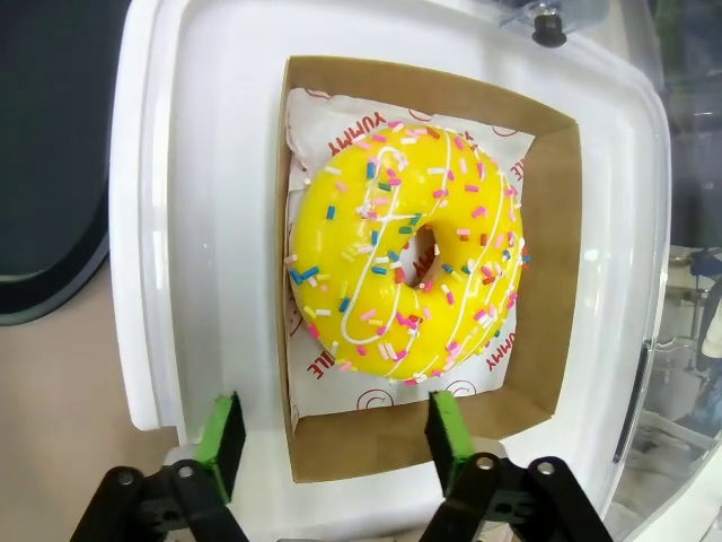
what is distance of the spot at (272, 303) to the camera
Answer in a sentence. Its depth is about 14.7 centimeters.
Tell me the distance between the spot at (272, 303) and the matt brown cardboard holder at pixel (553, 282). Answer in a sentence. They're about 12.3 centimeters apart.
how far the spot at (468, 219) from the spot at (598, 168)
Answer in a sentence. The distance is about 14.1 centimeters.
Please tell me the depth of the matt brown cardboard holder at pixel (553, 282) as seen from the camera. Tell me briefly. 17.3 centimeters or so.
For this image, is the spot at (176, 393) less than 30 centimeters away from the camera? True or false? True
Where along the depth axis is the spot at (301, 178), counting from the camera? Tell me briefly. Depth: 13.3 centimeters.
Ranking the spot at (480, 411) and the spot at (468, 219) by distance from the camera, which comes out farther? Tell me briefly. The spot at (480, 411), by depth.
